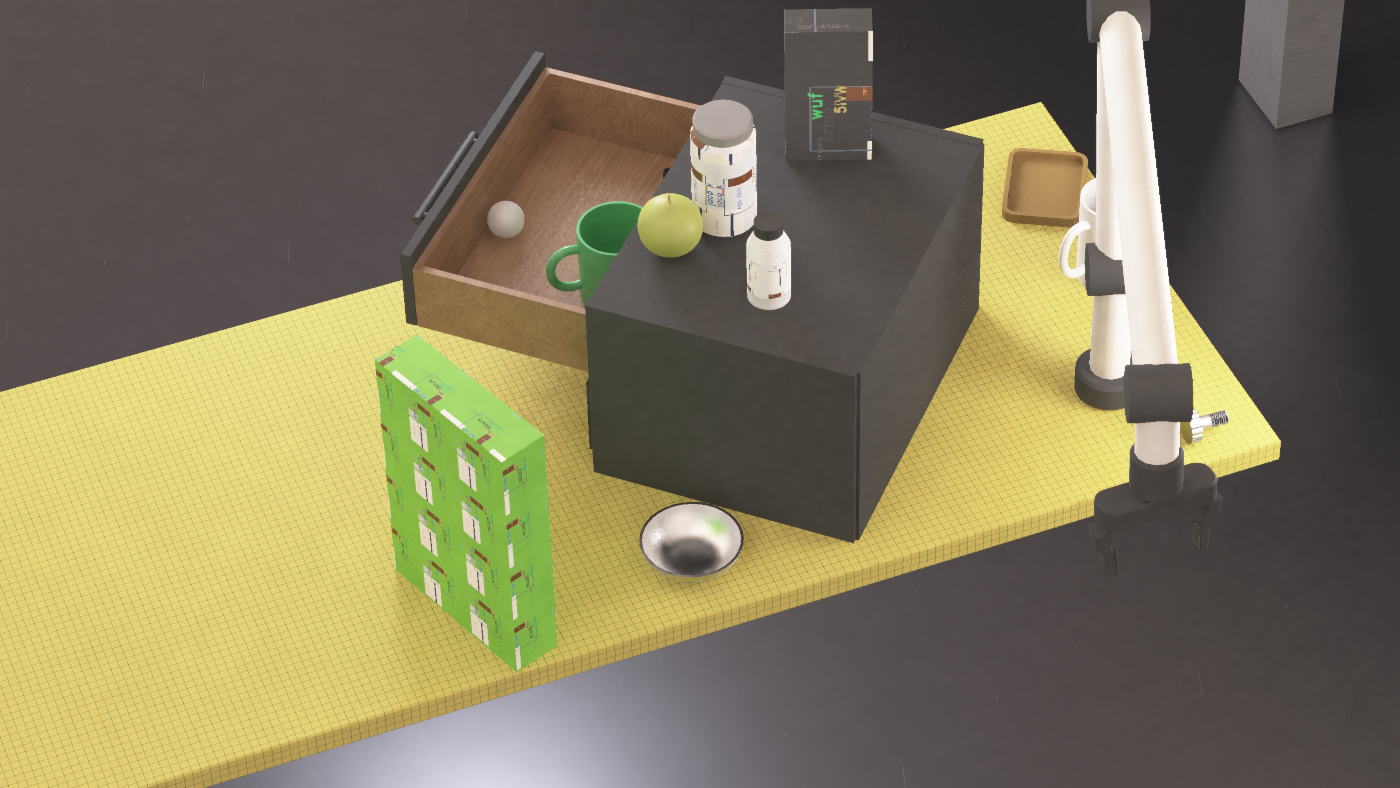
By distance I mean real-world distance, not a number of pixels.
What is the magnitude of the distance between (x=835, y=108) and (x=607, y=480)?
1.495 ft

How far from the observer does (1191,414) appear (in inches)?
159.06

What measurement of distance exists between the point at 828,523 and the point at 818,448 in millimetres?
106

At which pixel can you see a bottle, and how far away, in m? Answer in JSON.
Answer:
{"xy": [768, 262], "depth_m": 4.324}

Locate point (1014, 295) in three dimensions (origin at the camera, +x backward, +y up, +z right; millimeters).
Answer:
(-4726, 107, 343)

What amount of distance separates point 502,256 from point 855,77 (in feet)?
1.428

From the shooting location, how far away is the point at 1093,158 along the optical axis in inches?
236.13

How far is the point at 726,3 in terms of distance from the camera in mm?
6256

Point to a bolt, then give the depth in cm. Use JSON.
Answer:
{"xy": [1202, 424], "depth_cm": 454.4}

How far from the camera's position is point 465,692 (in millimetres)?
4333

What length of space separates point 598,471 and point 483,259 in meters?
0.261

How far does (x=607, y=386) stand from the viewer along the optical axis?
444.7cm

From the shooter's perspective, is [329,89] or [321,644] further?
[329,89]

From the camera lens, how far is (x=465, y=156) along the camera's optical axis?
4.568m

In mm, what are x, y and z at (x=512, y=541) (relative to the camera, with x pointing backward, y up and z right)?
(-4216, -143, -182)

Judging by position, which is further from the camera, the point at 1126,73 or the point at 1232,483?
the point at 1232,483

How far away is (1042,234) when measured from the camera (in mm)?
4796

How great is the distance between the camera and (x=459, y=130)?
6066 millimetres
